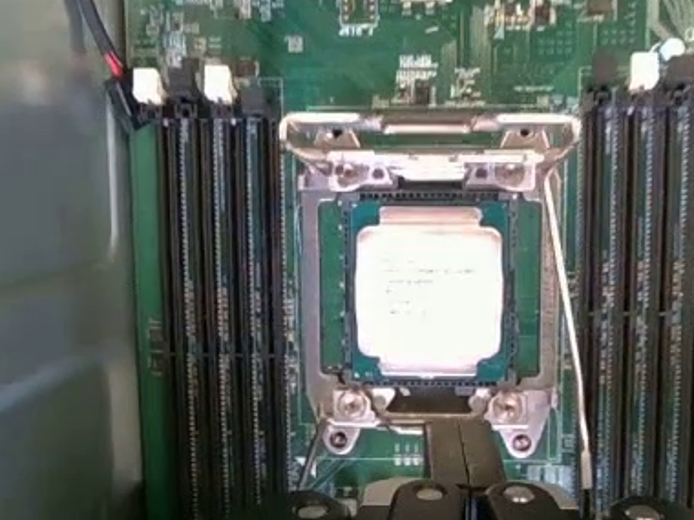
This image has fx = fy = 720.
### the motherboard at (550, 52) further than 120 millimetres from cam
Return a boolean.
true

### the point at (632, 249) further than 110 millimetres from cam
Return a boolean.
true

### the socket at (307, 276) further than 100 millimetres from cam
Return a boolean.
true

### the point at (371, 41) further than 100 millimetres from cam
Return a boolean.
true

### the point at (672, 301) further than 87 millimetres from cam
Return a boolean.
true

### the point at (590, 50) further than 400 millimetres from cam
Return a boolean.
false

